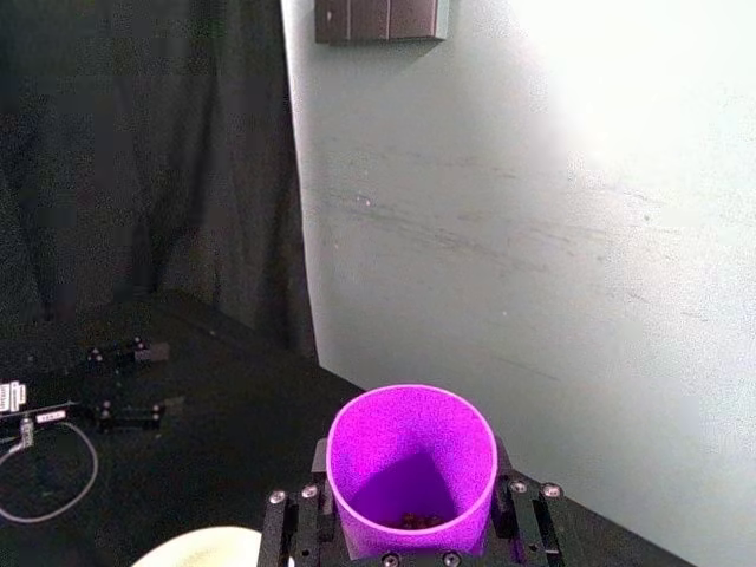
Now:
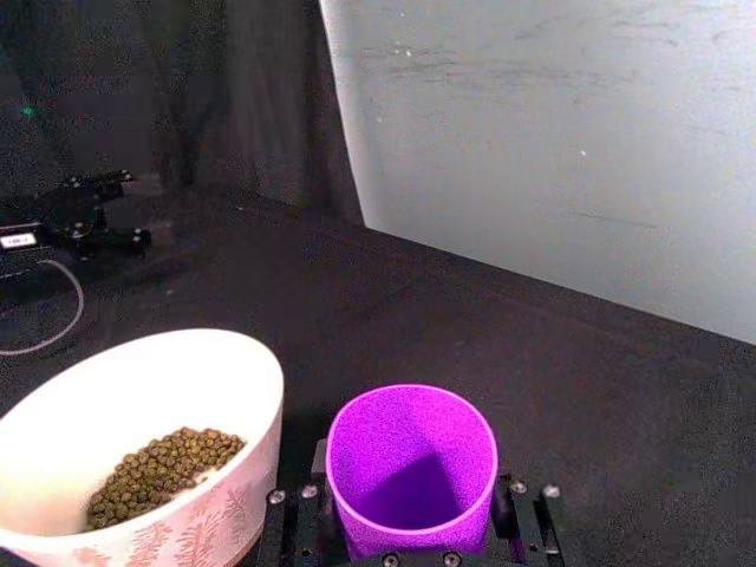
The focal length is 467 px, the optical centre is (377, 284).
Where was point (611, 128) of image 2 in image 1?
[526, 300]
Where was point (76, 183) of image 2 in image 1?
[98, 356]
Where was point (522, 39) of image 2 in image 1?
[463, 219]
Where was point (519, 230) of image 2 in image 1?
[450, 362]
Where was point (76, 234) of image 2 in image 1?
[105, 414]
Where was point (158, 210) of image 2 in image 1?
[129, 325]
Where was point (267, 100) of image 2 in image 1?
[237, 222]
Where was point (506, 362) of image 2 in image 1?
hidden
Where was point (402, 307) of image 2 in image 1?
hidden
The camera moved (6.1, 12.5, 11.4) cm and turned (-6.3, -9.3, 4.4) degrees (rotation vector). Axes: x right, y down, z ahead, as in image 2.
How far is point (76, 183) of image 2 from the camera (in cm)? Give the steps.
Same point in image 1: (98, 356)
Lens distortion: small
With the camera's turn undone = (98, 356) rotated by (6.3, 9.3, -4.4) degrees = (199, 317)
Disparity in y = 317 − 183 = 134 px
Pixels from centre = 317 − 284 = 33 px
Depth = (focal length × move down − pixels from centre × move ahead) / disparity = (467 × 12.5 − 33 × 11.4) / 134 = (5837.5 − 376.2) / 134 = 5461.3 / 134 = 40.8 cm
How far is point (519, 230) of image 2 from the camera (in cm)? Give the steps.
Same point in image 1: (450, 362)
Lens distortion: small
With the camera's turn undone = (450, 362) rotated by (6.3, 9.3, -4.4) degrees = (533, 303)
Disparity in y = 303 − 230 = 73 px
Pixels from centre = 303 − 284 = 19 px
Depth = (focal length × move down − pixels from centre × move ahead) / disparity = (467 × 12.5 − 19 × 11.4) / 73 = (5837.5 − 216.6) / 73 = 5620.9 / 73 = 77.0 cm
